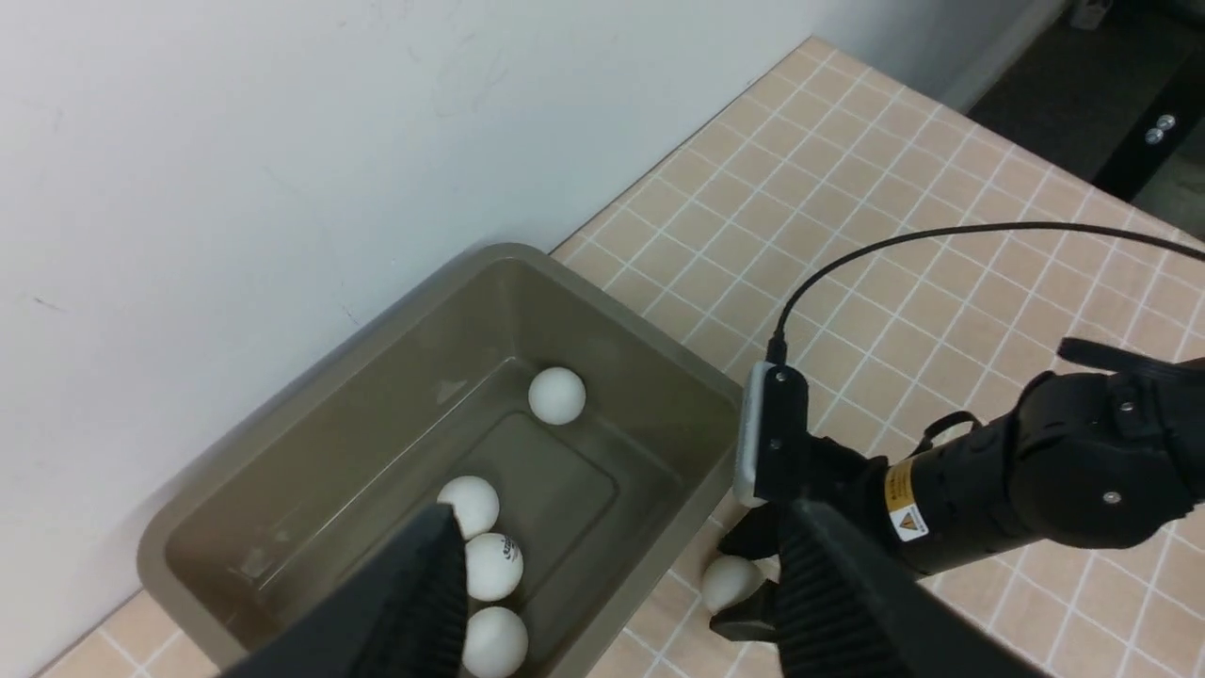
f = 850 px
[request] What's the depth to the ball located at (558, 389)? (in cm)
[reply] Looks like 57.0 cm.
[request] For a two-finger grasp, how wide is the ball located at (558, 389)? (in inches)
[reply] 1.5 in or so.
